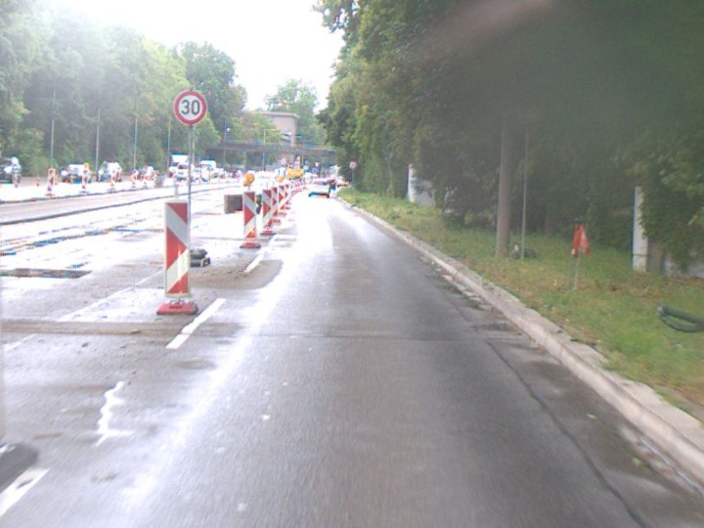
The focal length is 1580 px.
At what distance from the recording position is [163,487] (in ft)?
26.0

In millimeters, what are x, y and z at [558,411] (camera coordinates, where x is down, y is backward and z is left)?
(959, -10829, -1419)

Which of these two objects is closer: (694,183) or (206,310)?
(206,310)

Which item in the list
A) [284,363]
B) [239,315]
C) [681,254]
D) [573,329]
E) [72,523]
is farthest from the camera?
[681,254]

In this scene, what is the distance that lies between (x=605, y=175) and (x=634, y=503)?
926 inches

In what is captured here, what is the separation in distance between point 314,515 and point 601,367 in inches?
213

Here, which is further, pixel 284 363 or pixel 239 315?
pixel 239 315

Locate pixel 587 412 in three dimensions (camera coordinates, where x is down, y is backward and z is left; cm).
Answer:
(95, -1068, -159)

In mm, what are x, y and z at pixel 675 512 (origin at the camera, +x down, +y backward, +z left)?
(1107, -7391, -1513)

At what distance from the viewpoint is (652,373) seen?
11.6 m

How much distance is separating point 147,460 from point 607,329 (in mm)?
6929

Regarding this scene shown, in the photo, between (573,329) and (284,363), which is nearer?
(284,363)

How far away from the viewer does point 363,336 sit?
15804 mm

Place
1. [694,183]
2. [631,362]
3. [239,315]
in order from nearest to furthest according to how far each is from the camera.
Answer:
[631,362] < [239,315] < [694,183]

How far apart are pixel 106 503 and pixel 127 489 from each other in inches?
9.6

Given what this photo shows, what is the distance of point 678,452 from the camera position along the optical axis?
359 inches

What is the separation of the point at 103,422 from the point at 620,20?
14.3 meters

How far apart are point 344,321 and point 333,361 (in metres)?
3.97

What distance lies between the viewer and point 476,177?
4127cm

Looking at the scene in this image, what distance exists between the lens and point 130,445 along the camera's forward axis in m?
9.18

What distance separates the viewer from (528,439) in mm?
9768

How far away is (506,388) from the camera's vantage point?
39.3ft

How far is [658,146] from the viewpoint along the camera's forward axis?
79.6 ft
